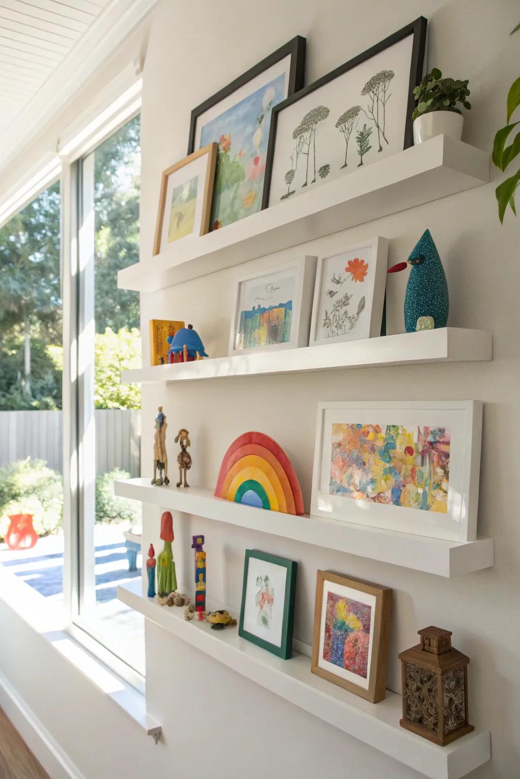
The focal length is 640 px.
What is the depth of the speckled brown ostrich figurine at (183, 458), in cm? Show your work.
Endpoints: (182, 428), (184, 487)
True size ~ 16.1 cm
Apparent size = sqrt((184 - 182)**2 + (487 - 428)**2) = 59 px
Distance from the camera = focal length * true size / apparent size = 640 * 16.1 / 59 = 174.6 cm
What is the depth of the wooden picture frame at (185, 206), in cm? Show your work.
Endpoints: (216, 143), (153, 254)
True size ~ 33.0 cm
Apparent size = sqrt((216 - 153)**2 + (254 - 143)**2) = 128 px
Distance from the camera = focal length * true size / apparent size = 640 * 33.0 / 128 = 165.0 cm
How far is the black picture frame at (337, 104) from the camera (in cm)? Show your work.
Endpoints: (425, 18), (262, 209)
True size ~ 44.4 cm
Apparent size = sqrt((425 - 262)**2 + (209 - 18)**2) = 251 px
Distance from the camera = focal length * true size / apparent size = 640 * 44.4 / 251 = 113.2 cm
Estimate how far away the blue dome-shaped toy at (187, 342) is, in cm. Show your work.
Endpoints: (167, 341), (202, 342)
True size ~ 8.9 cm
Apparent size = sqrt((202 - 167)**2 + (342 - 341)**2) = 35 px
Distance from the camera = focal length * true size / apparent size = 640 * 8.9 / 35 = 162.7 cm
